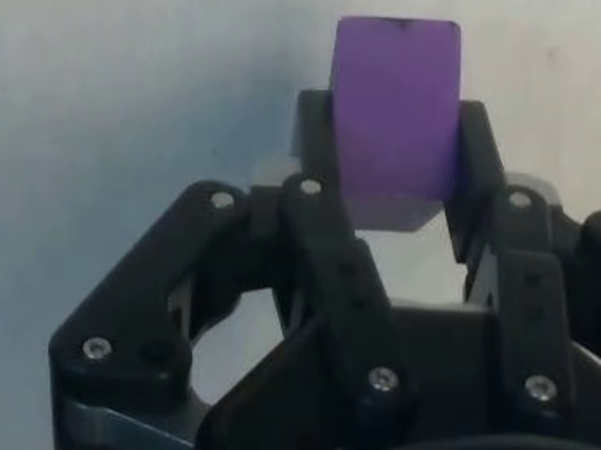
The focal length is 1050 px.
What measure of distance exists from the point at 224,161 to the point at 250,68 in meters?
0.03

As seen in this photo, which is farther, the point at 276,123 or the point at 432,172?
the point at 276,123

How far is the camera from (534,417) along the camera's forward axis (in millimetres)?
132

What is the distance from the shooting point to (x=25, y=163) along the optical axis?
1.104 ft

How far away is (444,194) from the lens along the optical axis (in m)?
0.21

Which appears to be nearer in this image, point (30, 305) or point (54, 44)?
point (54, 44)

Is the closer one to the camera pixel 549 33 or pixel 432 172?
pixel 432 172

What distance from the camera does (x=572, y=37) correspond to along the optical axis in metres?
0.32

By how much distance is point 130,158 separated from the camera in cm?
33.7

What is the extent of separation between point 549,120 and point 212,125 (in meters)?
0.10

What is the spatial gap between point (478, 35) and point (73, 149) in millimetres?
129

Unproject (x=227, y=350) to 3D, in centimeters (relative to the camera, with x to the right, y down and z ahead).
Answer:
(-2.6, 4.5, 37.3)

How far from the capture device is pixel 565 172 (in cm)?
34.3

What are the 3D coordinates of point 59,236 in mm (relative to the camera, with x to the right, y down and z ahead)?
(-81, 4, 350)

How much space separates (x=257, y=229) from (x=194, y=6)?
0.15 meters

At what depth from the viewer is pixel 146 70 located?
12.70 inches

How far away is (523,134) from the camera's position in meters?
0.34
